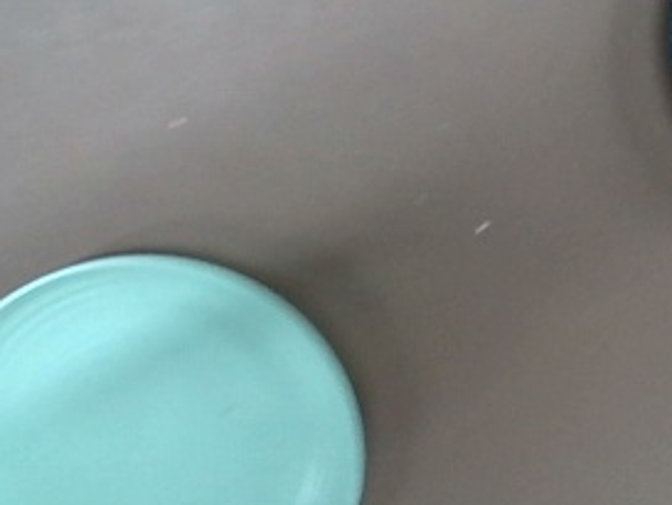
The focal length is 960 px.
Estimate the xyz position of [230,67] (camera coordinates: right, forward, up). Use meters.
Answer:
(-0.047, 0.423, 0.082)

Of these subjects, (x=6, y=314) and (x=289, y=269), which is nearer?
(x=6, y=314)

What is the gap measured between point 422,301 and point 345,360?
0.151ft

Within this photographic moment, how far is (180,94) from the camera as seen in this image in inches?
16.64

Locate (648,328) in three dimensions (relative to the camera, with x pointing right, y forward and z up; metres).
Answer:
(0.155, 0.476, -0.038)

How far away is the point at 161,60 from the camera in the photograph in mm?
419

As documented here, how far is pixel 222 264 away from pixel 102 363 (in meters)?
0.07

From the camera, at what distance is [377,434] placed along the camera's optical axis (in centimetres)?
46.8

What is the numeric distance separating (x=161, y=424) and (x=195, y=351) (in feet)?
0.13

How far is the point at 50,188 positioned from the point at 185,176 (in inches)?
2.37

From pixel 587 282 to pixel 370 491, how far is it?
0.485ft

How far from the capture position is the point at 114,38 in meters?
0.41

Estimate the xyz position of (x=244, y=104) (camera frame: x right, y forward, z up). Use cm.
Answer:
(-4.1, 42.7, 6.6)

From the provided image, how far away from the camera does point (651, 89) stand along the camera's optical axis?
0.45 metres

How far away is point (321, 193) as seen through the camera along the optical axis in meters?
0.44

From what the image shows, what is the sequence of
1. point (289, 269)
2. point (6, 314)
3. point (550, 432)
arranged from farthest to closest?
point (550, 432)
point (289, 269)
point (6, 314)

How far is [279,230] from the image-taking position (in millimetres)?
441

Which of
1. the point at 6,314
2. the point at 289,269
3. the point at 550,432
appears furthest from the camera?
the point at 550,432

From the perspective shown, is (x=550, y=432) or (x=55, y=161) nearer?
(x=55, y=161)

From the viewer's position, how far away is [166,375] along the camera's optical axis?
0.44 meters

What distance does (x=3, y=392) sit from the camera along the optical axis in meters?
0.43

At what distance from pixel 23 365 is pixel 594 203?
27.6 centimetres
